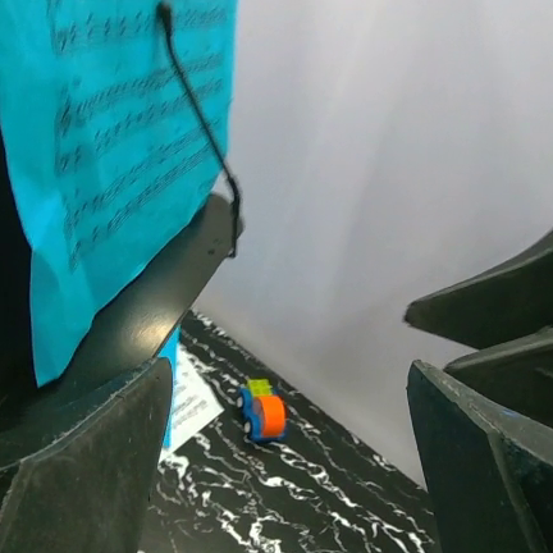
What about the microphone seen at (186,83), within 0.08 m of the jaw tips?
No
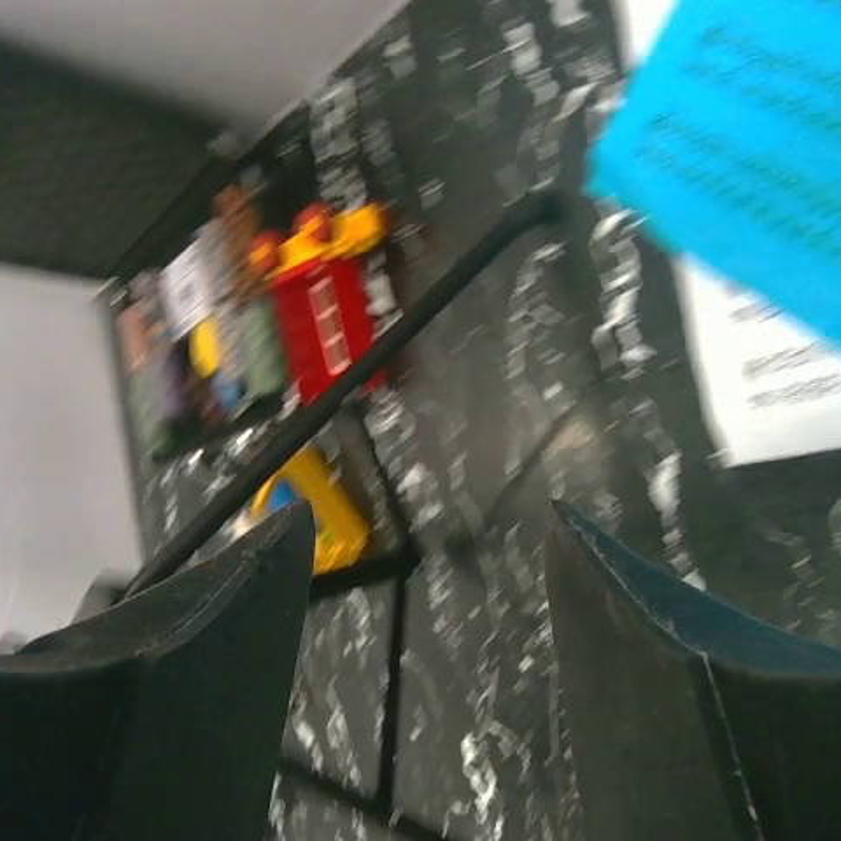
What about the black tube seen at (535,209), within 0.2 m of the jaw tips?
No
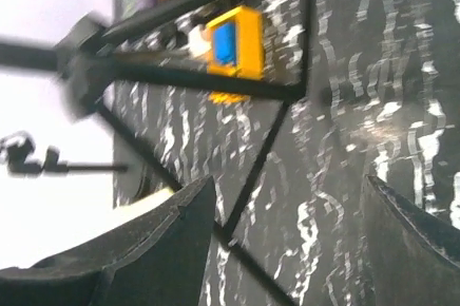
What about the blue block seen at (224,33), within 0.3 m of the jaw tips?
No
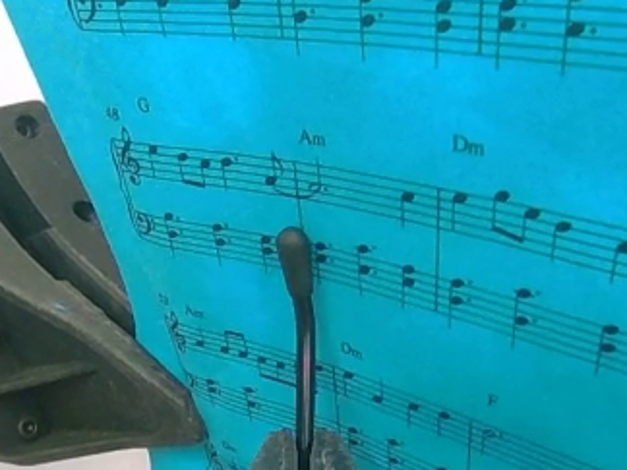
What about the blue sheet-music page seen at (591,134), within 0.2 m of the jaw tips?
Yes
